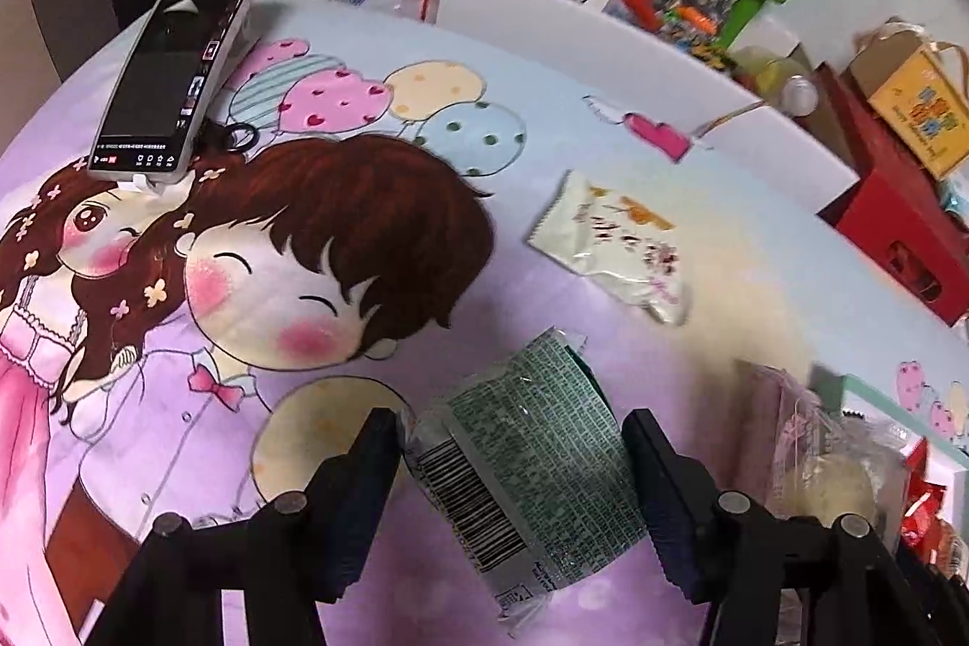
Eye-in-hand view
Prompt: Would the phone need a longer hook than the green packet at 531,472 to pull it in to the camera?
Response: yes

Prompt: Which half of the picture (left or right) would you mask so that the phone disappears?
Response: left

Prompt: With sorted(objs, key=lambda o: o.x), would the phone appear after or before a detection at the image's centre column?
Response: before

